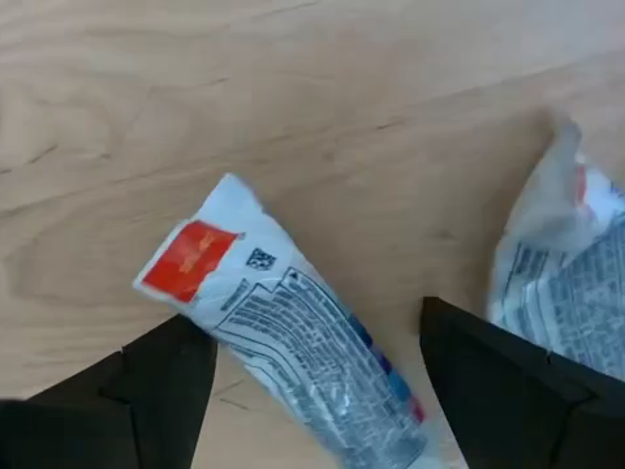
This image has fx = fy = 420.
**Question:** How far does the camera sit from the surface at <409, 149>? Roughly is fine.
**Answer:** 0.09 m

**Question:** The surface at <373, 67> — depth? Roughly is fine.
**Answer:** 0.08 m

**Question:** How far off is the surface at <108, 285> from whoever took this picture? Roughly is fine.
**Answer:** 0.10 m

**Question:** Which of the surface at <494, 383> and the surface at <414, 405> is at the greater distance from the camera?
**Answer:** the surface at <414, 405>

